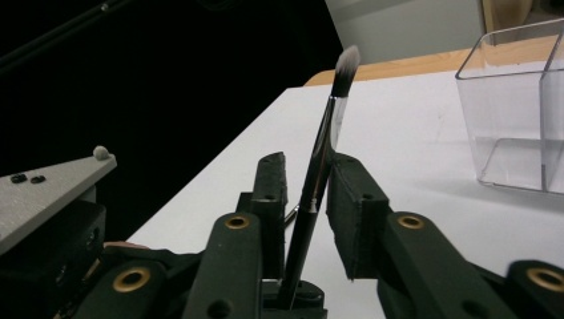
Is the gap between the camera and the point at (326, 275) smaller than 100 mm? No.
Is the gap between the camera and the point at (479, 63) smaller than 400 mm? Yes.
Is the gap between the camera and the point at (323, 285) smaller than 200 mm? No.
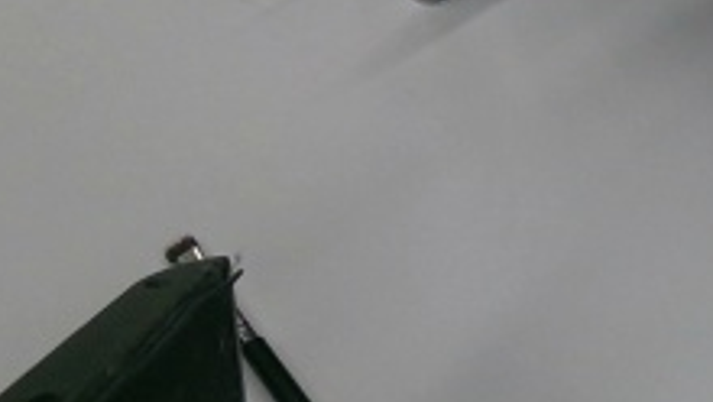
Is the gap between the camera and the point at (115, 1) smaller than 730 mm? Yes.
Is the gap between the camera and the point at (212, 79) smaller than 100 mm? No.
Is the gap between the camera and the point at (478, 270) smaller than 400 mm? Yes.
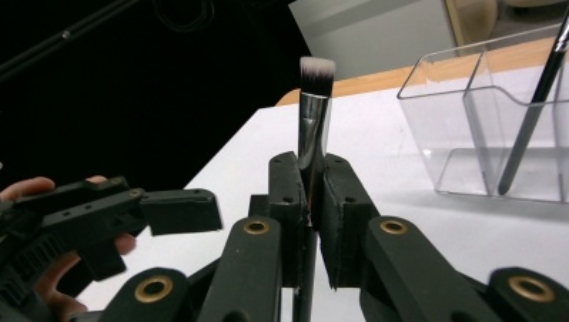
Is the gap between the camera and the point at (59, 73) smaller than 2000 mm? Yes.
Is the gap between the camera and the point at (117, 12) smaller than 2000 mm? Yes.
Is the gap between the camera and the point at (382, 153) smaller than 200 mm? No.
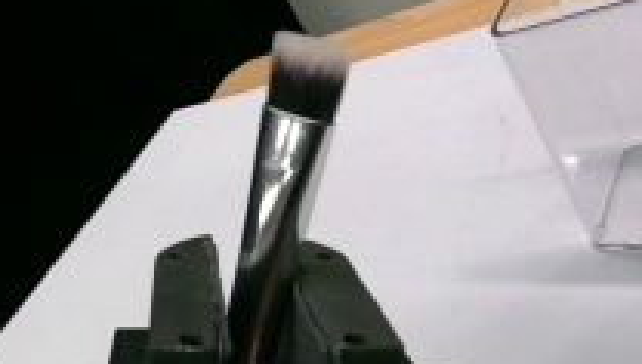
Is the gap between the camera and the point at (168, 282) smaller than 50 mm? No.
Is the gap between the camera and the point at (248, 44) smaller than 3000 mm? Yes.
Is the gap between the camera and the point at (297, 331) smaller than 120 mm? Yes.
